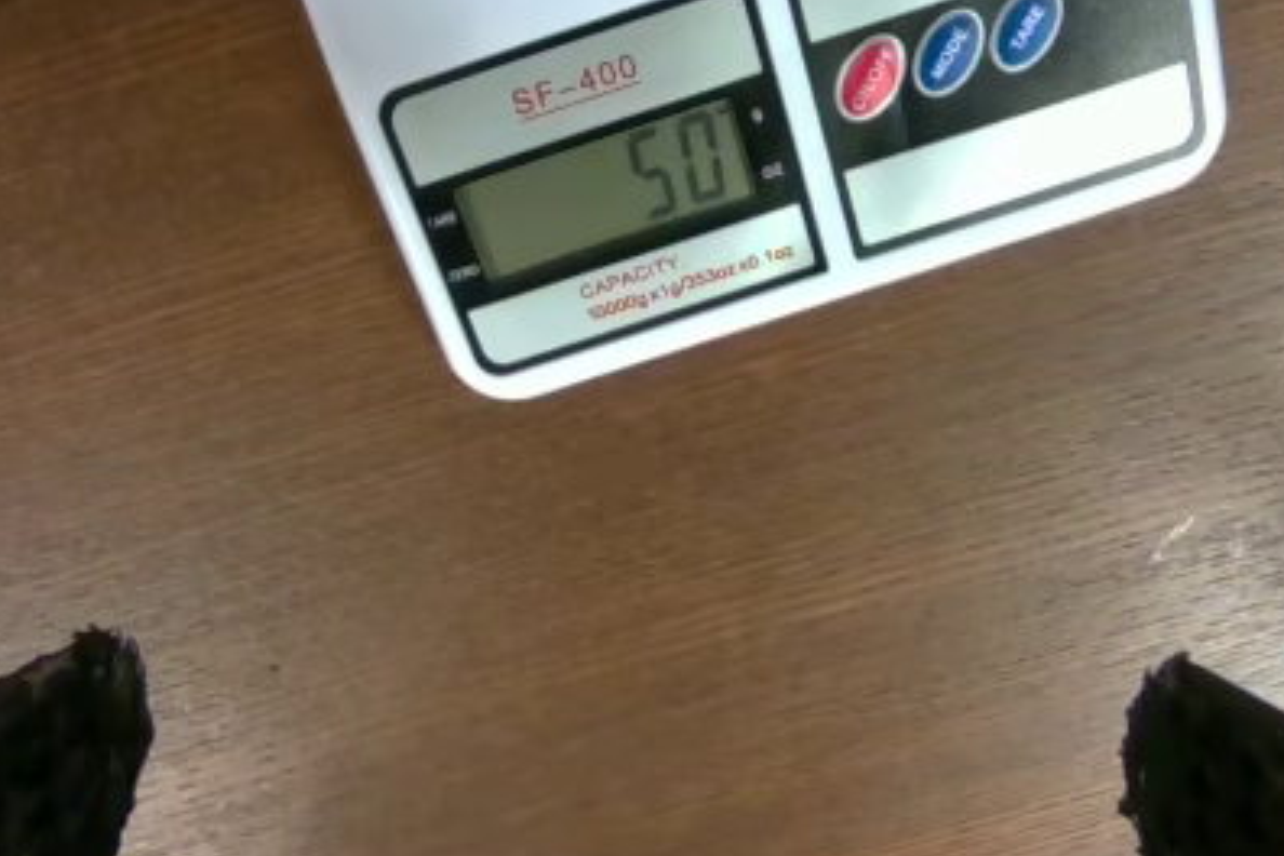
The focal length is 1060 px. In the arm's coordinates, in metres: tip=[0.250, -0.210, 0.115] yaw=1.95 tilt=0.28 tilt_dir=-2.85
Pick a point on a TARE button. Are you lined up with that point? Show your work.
TARE button: pixel (867, 82)
Going straight down, the gripper lands at: (638, 394)
Gap right in the image ≈ 0.040 m
Gap up in the image ≈ 0.062 m
Image right, in the arm's axes = (cos(yaw), sin(yaw)) = (cos(1.95), sin(1.95)) = (-0.370, 0.929)
Image up, in the arm's axes = (-sin(yaw), cos(yaw)) = (-0.929, -0.370)
Move = gap right × image right + gap up × image up = 0.040 × (-0.370, 0.929) + 0.062 × (-0.929, -0.370) = (-0.072, 0.014) m
Target = tip + move = (0.250, -0.210) + (-0.072, 0.014) = (0.178, -0.196) m
Length of the move = √((-0.072)² + 0.014²) = 0.073 m
Lined up (within 0.02 m)? 0.073 ≥ 0.02, so no
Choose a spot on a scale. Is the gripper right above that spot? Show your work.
Scale: pixel (766, 14)
Going straight down, the gripper lands at: (638, 394)
Gap right in the image ≈ 0.022 m
Gap up in the image ≈ 0.073 m
Image right, in the arm's axes = (cos(yaw), sin(yaw)) = (cos(1.95), sin(1.95)) = (-0.370, 0.929)
Image up, in the arm's axes = (-sin(yaw), cos(yaw)) = (-0.929, -0.370)
Move = gap right × image right + gap up × image up = 0.022 × (-0.370, 0.929) + 0.073 × (-0.929, -0.370) = (-0.076, -0.007) m
Target = tip + move = (0.250, -0.210) + (-0.076, -0.007) = (0.174, -0.217) m
Length of the move = √((-0.076)² + (-0.007)²) = 0.076 m
Lined up (within 0.02 m)? 0.076 ≥ 0.02, so no
